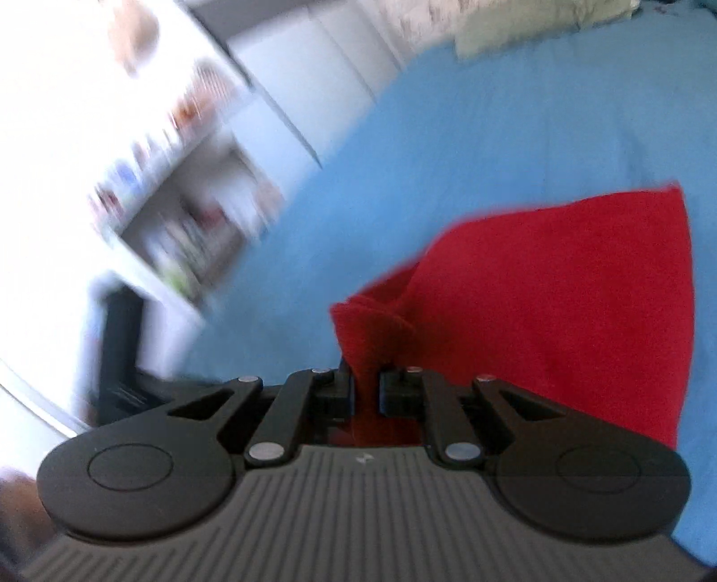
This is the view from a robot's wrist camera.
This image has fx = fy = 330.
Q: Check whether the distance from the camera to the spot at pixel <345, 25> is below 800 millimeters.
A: No
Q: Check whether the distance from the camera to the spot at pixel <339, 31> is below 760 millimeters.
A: No
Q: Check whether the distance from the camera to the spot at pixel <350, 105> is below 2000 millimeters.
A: Yes
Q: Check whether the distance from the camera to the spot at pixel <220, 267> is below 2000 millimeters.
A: Yes
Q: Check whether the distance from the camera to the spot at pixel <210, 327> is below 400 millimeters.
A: No
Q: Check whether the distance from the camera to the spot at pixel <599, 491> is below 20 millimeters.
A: No
